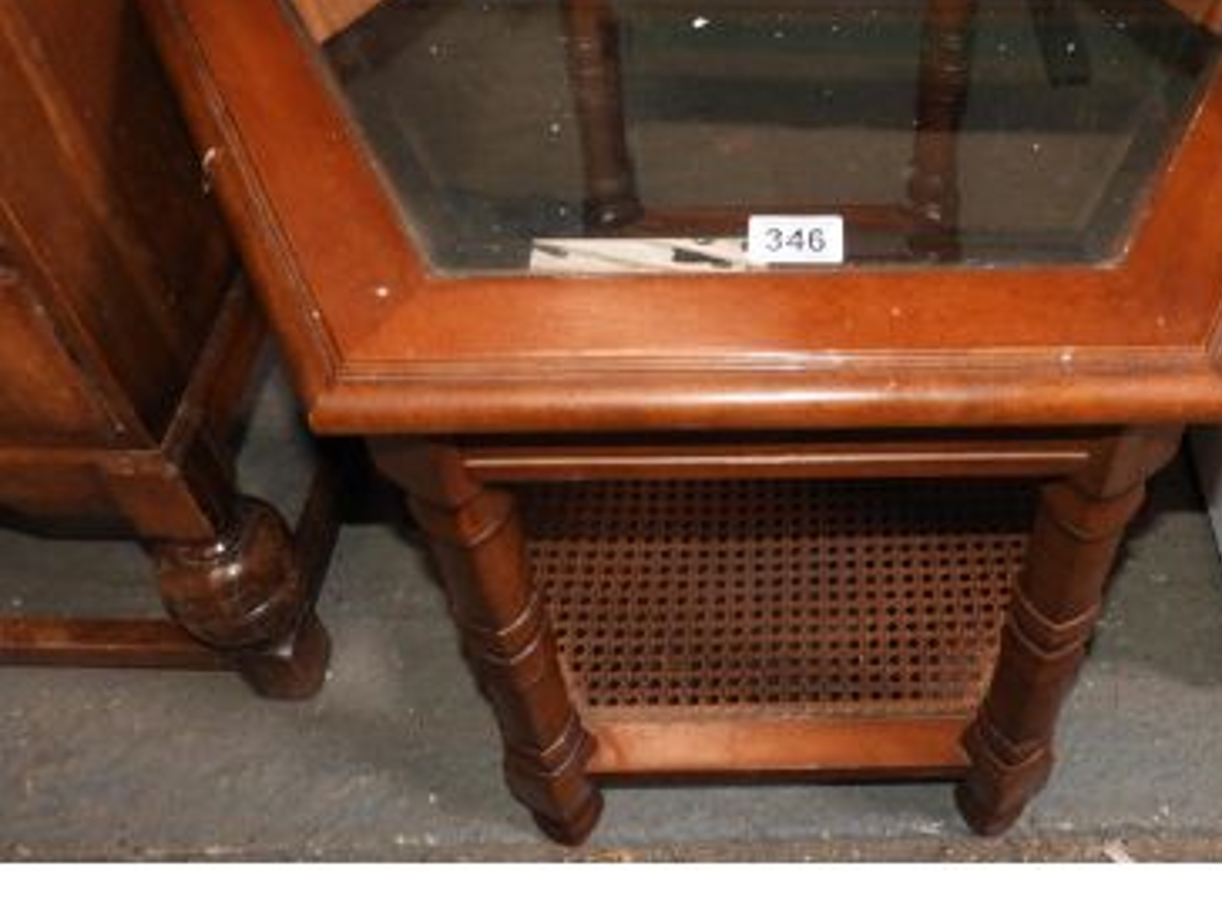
> Compute the depth of the hexagonal glass top table in camera coordinates. [cm] No need to be exact. Say it as you would aloud.
ninety-one centimetres
> The bun foot is how far from the camera, in cm? No need to be exact. Say it as you would aloud.
one hundred ten centimetres
> Say the depth of the hexagonal glass panel at (767, 21). [cm] No need to be exact. Say it as you would aloud.
one hundred two centimetres
